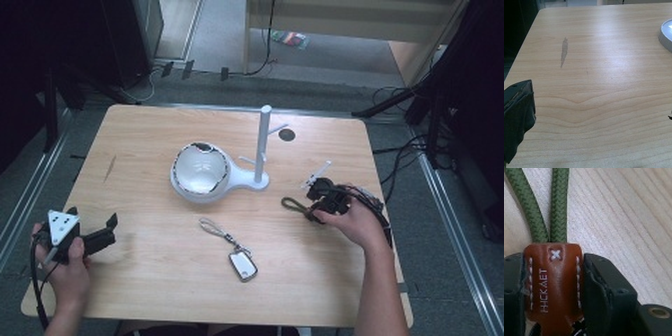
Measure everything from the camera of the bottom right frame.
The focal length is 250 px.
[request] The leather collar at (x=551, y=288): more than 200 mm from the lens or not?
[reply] No.
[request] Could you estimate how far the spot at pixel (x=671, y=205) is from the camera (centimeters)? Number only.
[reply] 12.4
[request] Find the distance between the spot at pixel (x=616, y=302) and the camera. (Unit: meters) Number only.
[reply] 0.073
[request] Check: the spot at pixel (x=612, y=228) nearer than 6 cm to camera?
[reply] No.
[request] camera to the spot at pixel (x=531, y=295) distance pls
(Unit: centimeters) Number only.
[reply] 8.5
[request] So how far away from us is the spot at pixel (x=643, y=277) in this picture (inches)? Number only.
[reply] 4.8
